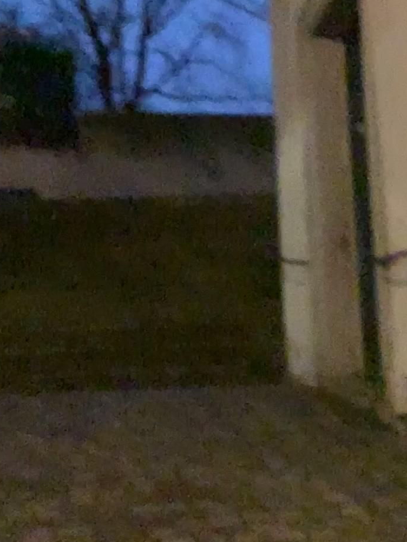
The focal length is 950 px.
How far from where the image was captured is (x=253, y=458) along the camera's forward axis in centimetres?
374

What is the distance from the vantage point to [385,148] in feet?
14.4

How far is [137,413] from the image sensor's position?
16.4 feet

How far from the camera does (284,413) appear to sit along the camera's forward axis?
191 inches

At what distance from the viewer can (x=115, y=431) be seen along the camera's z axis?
4526mm

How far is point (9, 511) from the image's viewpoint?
3.00 meters

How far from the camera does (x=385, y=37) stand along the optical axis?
435 cm
